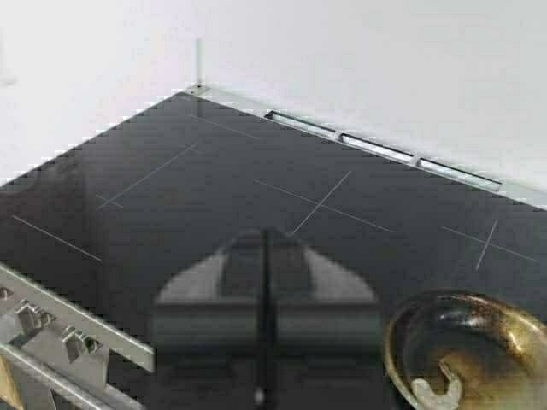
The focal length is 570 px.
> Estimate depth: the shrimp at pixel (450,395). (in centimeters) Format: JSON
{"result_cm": 54.4}
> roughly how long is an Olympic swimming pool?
50 metres
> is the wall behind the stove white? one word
Yes
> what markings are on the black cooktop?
It has thin, light lines, some of them forming crosses.
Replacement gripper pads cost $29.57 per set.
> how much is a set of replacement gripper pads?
$29.57 per set
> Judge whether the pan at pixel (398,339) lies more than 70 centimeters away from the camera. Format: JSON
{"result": false}
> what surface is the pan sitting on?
a black stovetop
